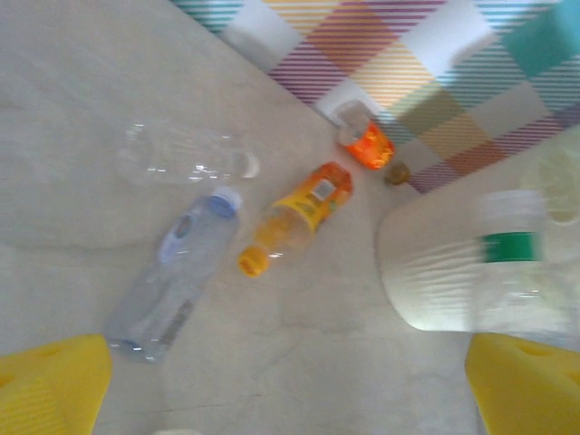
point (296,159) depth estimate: 0.52 metres
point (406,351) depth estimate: 0.55 metres
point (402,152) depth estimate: 0.65 metres
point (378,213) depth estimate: 0.61 metres
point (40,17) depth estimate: 0.34 metres
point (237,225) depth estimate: 0.40 metres
